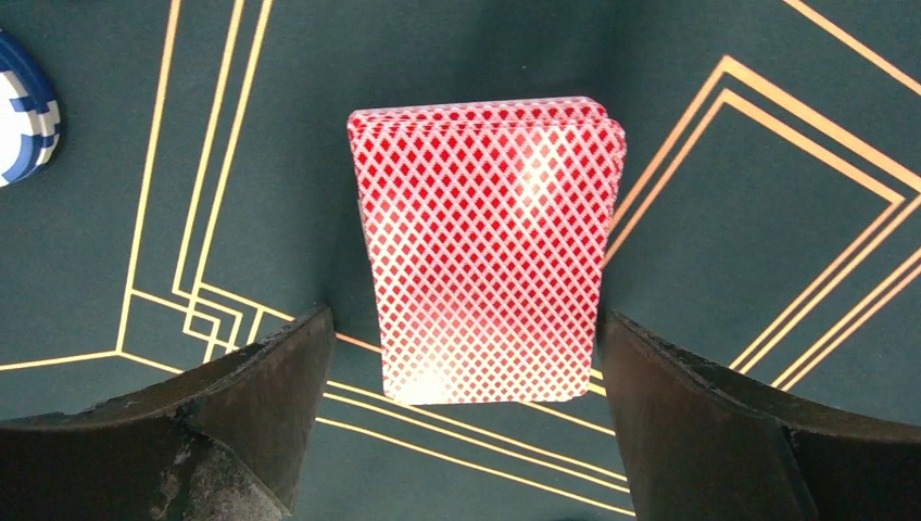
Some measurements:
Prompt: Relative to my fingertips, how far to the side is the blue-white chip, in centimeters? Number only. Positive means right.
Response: -10.2

